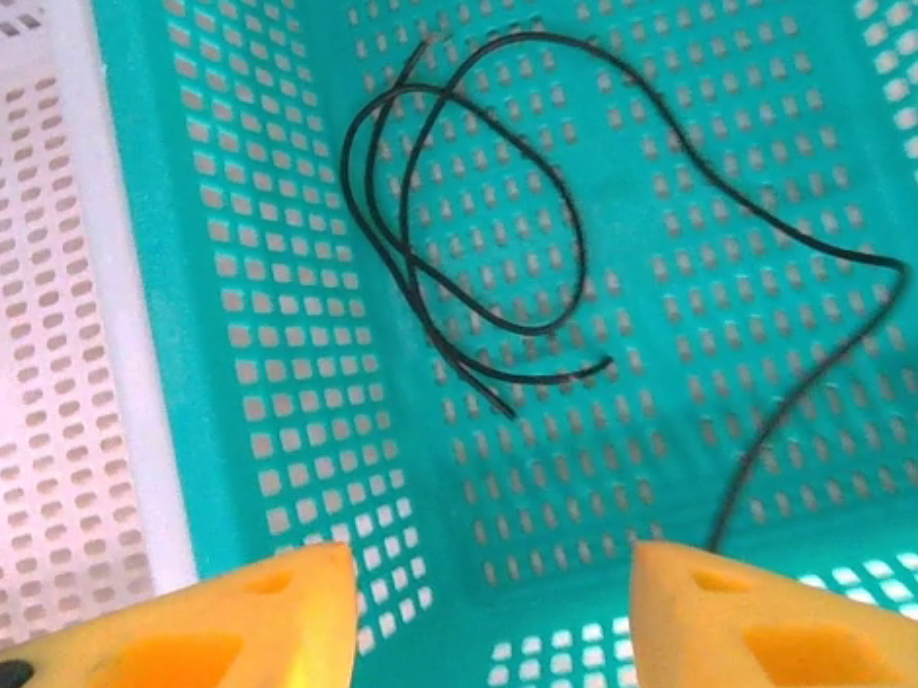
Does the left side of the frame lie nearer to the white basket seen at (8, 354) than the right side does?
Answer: Yes
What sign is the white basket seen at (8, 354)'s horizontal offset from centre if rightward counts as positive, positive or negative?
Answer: Negative
